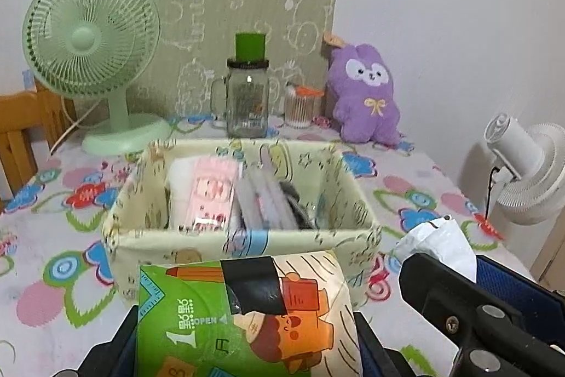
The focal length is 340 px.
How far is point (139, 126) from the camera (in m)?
0.587
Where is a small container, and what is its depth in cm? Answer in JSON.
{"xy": [303, 101], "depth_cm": 60.4}
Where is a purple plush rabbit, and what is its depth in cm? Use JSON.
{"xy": [358, 79], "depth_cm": 56.4}
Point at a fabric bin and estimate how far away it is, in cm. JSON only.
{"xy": [139, 239], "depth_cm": 21.1}
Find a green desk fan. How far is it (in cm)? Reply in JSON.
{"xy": [91, 29], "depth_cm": 37.1}
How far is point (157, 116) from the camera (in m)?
0.634
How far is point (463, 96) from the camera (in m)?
0.681
